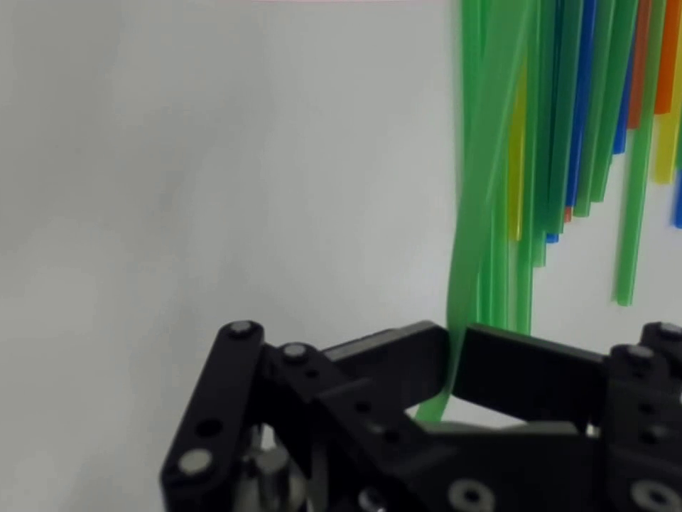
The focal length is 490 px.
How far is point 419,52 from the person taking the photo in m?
0.207

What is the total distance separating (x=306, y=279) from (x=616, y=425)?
5.98 inches

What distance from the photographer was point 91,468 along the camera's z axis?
0.706ft

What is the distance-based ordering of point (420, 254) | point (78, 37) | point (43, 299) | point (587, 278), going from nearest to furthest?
point (78, 37), point (43, 299), point (420, 254), point (587, 278)

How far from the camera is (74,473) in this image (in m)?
0.213

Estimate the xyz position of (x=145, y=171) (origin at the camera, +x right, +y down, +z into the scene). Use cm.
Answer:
(-7.5, -3.2, 18.4)

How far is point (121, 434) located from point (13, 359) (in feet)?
0.183

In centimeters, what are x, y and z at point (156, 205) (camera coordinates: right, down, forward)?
(-7.2, -2.0, 18.9)

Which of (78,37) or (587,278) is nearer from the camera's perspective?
(78,37)

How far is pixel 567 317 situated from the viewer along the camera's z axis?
291 millimetres

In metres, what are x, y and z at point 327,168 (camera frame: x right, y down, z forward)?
(-0.006, -0.037, 0.209)

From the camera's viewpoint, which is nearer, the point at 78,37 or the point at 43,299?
the point at 78,37

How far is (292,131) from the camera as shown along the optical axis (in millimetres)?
199

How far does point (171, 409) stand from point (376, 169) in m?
0.142

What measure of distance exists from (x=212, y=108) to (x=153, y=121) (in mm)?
22

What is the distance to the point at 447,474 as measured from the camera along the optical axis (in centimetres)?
7.4

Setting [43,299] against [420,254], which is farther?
[420,254]

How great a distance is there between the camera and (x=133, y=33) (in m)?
0.169

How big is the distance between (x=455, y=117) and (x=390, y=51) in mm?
44

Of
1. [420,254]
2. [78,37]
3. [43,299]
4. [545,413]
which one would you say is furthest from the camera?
[420,254]

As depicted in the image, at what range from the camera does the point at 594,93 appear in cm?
23.6

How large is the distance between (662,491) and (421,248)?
0.172 m

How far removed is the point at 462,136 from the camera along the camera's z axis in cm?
22.7
